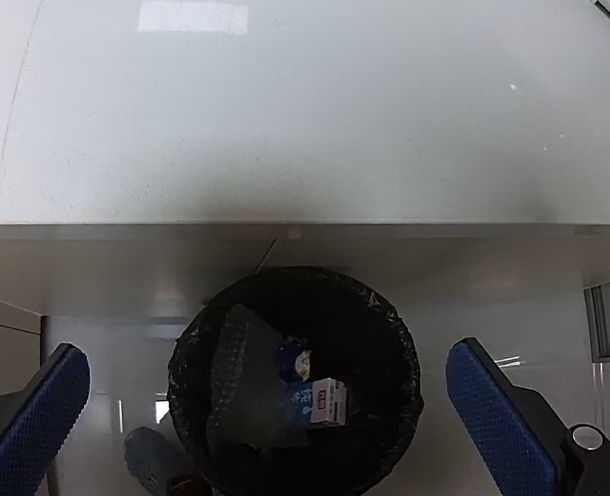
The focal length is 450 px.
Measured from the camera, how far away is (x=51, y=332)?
0.935 meters

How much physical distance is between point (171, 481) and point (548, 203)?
0.925m

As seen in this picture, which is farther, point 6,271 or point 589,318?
point 589,318

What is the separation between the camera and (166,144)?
0.902 feet

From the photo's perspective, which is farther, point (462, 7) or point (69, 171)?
point (462, 7)

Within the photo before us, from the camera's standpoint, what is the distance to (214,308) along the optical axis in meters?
0.457

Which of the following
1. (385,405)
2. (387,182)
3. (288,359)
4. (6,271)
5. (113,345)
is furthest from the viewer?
(113,345)

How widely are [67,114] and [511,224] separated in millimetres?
340

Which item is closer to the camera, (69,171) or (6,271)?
(69,171)

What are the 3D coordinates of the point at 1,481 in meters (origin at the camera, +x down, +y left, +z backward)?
(0.044, 0.054, -0.059)

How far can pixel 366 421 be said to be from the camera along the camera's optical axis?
1.749 ft

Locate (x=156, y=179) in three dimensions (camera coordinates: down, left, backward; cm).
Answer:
(-4.3, 9.3, -26.8)

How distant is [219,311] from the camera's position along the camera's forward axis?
0.470m

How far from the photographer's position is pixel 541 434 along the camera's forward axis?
0.073 meters

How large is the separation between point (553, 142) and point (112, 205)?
1.232 feet

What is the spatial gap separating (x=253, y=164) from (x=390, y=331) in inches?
12.07

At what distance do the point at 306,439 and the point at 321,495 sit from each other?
0.145 metres

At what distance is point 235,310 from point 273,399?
0.602 feet

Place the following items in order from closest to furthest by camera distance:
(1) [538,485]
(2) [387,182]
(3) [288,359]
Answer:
(1) [538,485], (2) [387,182], (3) [288,359]

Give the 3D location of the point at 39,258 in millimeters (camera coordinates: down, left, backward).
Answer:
(13, 256, -378)

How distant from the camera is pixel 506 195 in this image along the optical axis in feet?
1.087

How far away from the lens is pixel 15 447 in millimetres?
66

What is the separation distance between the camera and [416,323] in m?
1.175
